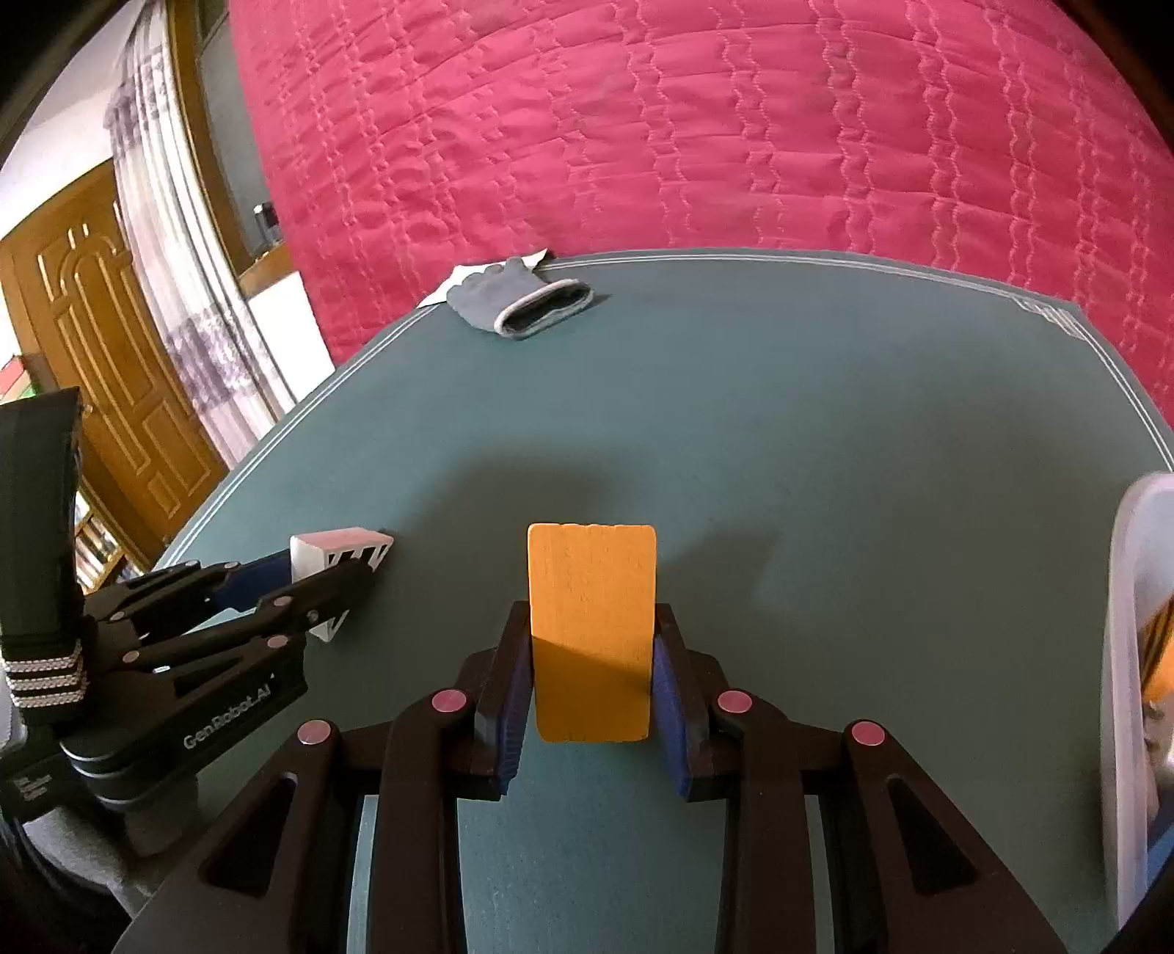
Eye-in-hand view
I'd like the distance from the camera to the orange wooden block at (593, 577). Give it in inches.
4.0 in

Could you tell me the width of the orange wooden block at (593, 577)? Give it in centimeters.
2.8 cm

